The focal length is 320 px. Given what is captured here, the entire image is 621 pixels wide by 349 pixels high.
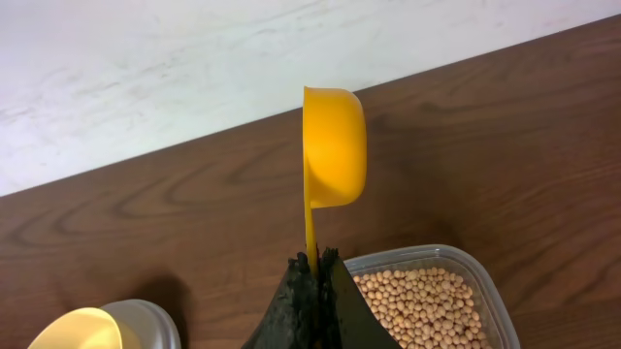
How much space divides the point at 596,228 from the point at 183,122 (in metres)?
0.545

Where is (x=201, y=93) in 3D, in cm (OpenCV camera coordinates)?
(-15.8, -11.8, 46.8)

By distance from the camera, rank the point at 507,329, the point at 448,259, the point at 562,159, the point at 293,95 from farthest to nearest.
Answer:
the point at 293,95
the point at 562,159
the point at 448,259
the point at 507,329

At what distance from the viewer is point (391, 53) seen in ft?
1.531

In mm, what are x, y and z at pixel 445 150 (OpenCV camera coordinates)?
(180, -29, 409)

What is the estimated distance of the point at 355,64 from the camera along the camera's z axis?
0.471 m

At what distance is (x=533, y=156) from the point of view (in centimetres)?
37.5

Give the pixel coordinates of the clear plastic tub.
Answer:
(485, 281)

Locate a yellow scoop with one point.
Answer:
[334, 145]

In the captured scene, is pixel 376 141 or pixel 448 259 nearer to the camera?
pixel 448 259

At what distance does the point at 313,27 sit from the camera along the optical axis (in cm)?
41.6

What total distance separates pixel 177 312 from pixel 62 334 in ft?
0.358

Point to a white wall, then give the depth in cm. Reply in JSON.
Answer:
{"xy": [194, 58], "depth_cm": 42.3}

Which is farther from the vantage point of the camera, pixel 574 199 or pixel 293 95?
pixel 293 95

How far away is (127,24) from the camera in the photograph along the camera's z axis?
377 millimetres

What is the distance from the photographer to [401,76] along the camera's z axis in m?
0.502

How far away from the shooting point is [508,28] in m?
0.461

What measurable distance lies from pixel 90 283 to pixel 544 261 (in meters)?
0.553

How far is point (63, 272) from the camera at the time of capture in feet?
1.483

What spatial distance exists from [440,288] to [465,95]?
0.297m
